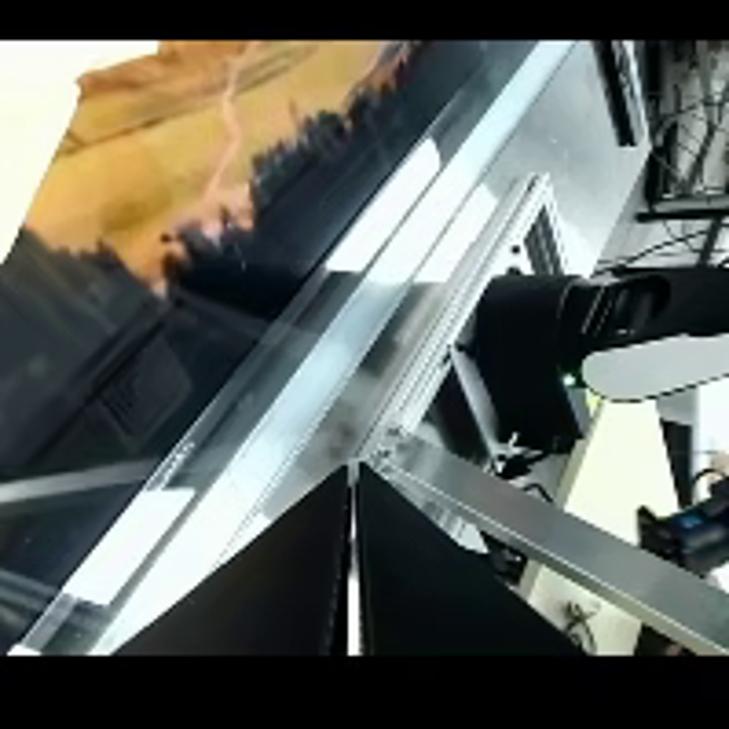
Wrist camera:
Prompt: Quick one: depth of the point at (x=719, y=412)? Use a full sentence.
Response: In camera coordinates, the point at (x=719, y=412) has a depth of 147.0 centimeters.

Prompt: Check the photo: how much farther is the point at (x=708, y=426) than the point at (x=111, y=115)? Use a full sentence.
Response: The point at (x=708, y=426) sits deeper in the scene than the point at (x=111, y=115), by 98.0 centimeters.

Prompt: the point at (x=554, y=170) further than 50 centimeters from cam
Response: yes

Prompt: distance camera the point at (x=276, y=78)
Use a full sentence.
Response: The camera is separated from the point at (x=276, y=78) by 54.7 centimeters.

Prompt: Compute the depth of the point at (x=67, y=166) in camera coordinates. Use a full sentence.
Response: In camera coordinates, the point at (x=67, y=166) has a depth of 42.3 centimeters.

